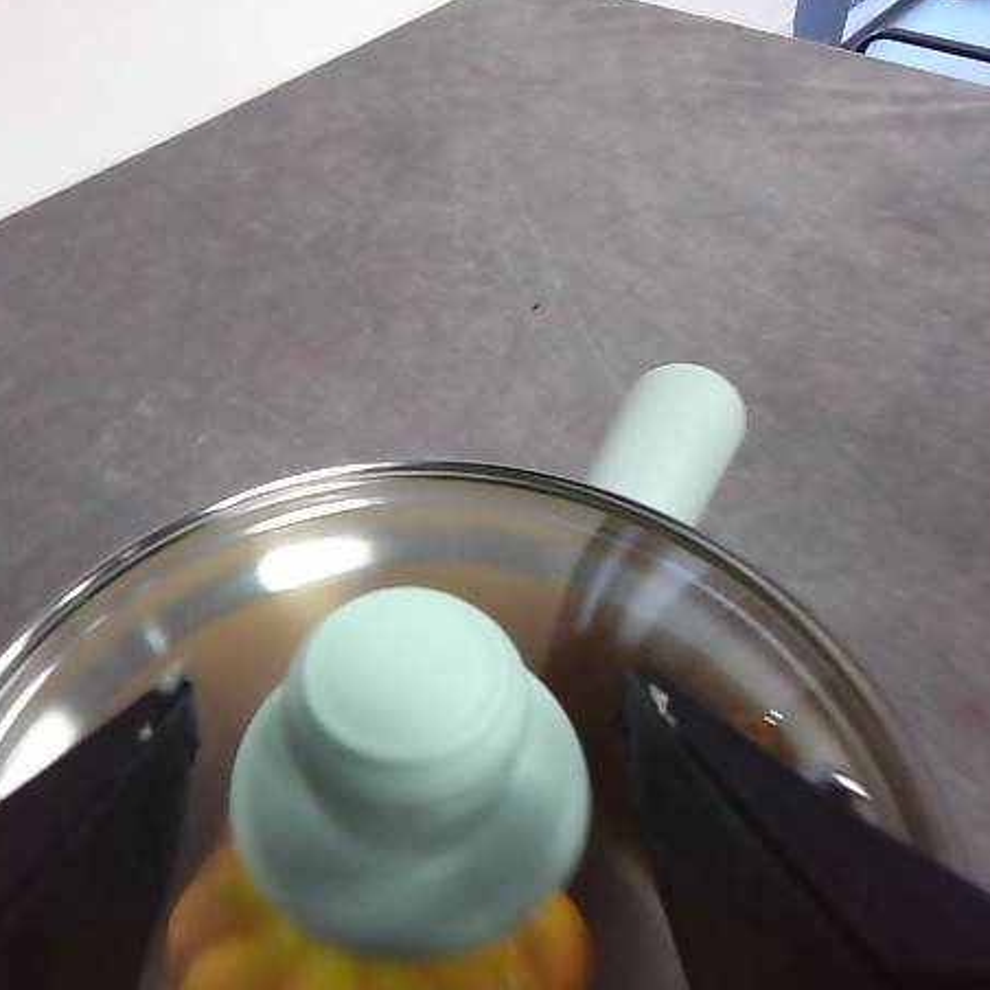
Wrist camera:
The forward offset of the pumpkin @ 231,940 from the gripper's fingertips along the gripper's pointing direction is 0.7 in.
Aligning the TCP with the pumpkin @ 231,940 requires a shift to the left.
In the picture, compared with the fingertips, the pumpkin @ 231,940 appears lower.
